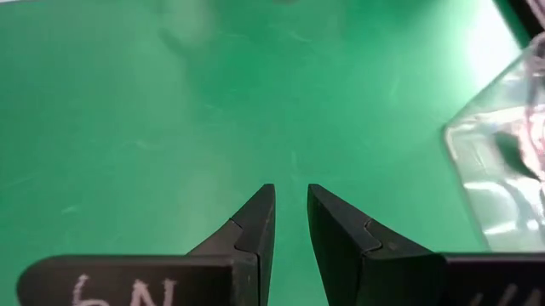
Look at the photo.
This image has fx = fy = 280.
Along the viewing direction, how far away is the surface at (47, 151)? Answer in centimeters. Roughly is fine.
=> I'd say 25 cm.
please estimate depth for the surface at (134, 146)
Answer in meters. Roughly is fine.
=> About 0.25 m from the camera.
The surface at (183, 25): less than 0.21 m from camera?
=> No.
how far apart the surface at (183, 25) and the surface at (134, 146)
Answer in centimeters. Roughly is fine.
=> Close to 15 cm.
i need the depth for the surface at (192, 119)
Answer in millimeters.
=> Around 263 mm.
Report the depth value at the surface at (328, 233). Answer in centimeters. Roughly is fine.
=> I'd estimate 8 cm.
